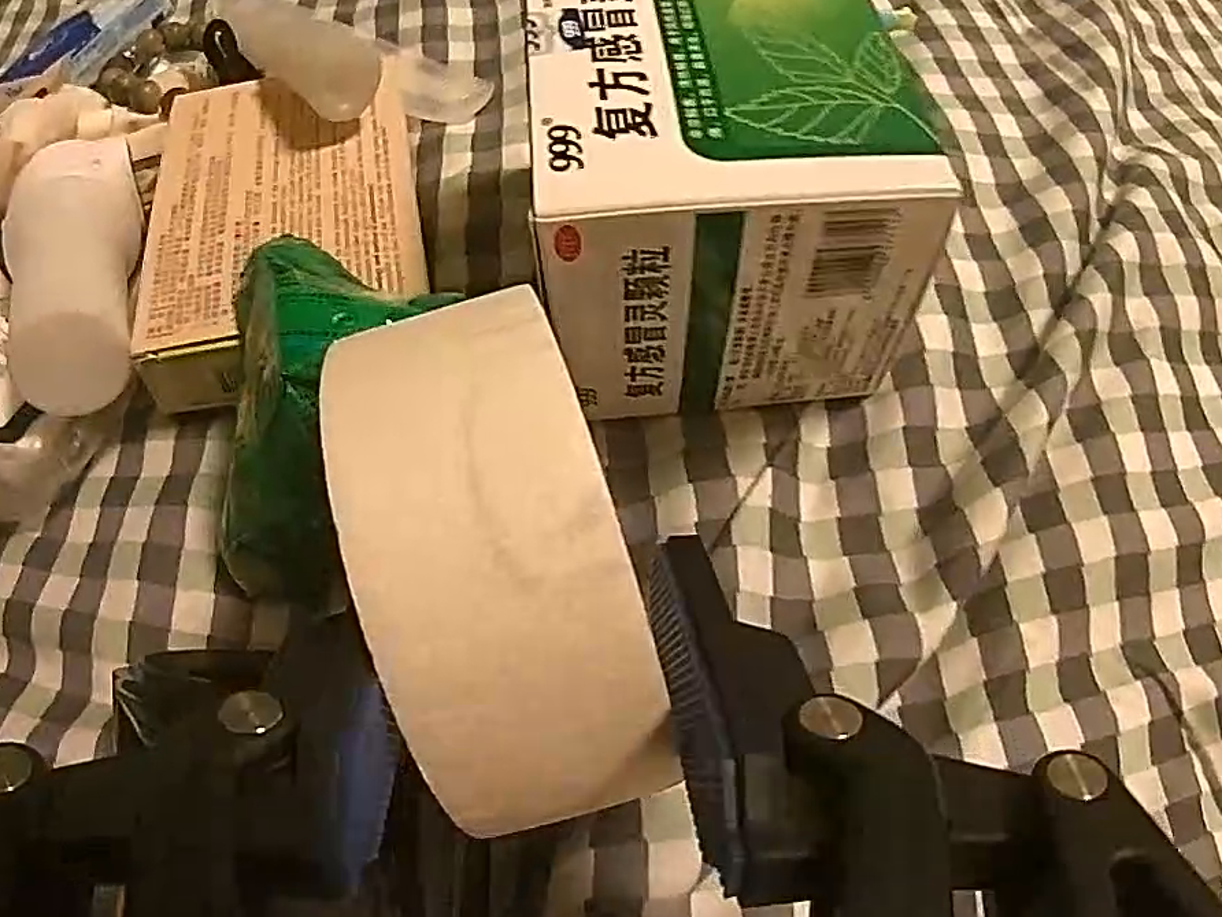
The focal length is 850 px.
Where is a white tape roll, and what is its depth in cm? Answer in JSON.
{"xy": [474, 520], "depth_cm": 9.4}
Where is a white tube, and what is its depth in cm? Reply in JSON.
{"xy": [71, 217], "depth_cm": 20.7}
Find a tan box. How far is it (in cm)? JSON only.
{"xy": [254, 167], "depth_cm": 21.6}
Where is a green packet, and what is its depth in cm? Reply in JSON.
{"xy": [300, 303], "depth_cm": 14.3}
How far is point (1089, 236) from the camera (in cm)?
20.5
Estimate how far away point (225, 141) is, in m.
0.223
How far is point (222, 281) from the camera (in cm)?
19.1
